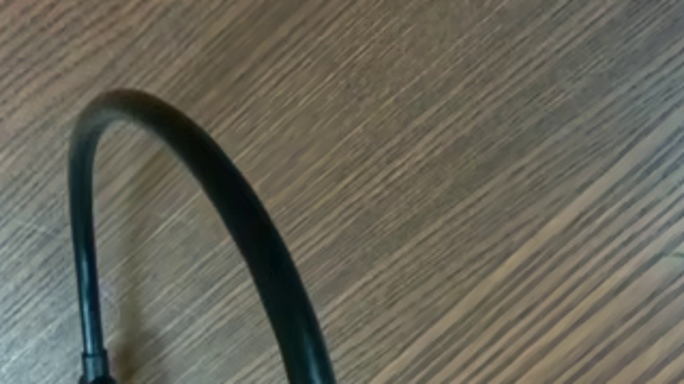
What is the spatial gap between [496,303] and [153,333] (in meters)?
0.103

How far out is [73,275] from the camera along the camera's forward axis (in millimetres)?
203

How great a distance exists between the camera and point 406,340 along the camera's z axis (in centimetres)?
20.8

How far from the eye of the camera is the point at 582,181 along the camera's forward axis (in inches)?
7.98

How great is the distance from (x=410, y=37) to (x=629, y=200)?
0.079m

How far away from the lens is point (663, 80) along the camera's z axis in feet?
0.655

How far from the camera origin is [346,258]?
0.670 feet

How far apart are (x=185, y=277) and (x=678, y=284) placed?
0.147 meters

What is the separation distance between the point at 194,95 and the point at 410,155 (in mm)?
63

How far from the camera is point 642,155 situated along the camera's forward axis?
0.202m

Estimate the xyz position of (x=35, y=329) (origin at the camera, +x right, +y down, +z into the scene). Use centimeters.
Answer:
(-9.2, 4.1, 20.5)

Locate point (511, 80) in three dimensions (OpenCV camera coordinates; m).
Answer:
(0.048, -0.031, 0.199)

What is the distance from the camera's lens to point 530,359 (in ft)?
0.687

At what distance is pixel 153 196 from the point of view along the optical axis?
20.1 centimetres

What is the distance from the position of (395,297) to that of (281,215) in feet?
0.136

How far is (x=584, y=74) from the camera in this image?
0.199m

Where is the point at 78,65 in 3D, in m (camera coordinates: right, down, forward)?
(-0.074, -0.035, 0.196)
